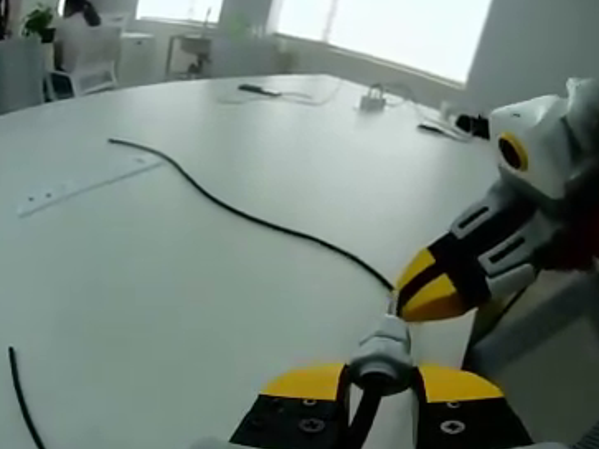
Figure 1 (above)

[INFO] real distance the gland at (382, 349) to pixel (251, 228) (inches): 15.4
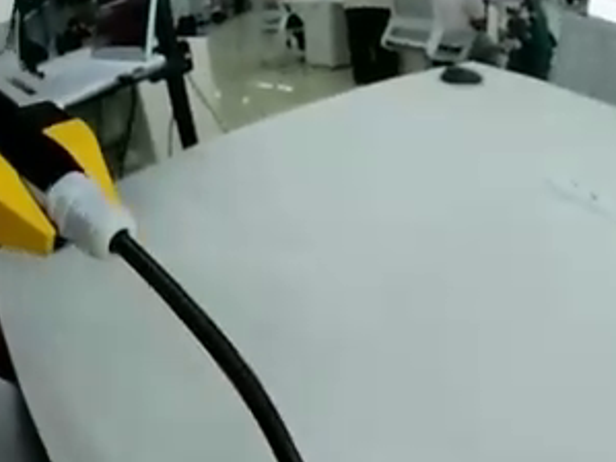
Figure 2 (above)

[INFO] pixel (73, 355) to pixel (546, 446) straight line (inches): 14.0
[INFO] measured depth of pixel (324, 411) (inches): 10.1
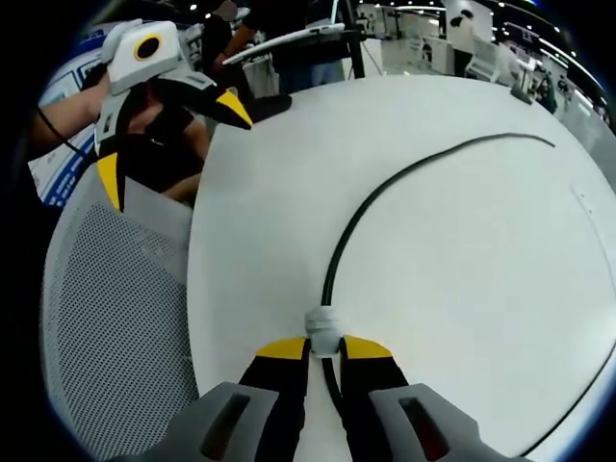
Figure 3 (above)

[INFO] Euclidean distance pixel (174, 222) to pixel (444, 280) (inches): 11.4
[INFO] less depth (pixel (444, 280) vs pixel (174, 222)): pixel (444, 280)
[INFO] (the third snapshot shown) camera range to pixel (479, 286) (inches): 4.7
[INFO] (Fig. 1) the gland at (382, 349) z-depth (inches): 4.5
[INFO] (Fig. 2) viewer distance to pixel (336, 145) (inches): 24.0
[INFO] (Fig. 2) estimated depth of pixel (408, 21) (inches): 108.4
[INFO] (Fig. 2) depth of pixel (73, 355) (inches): 12.1
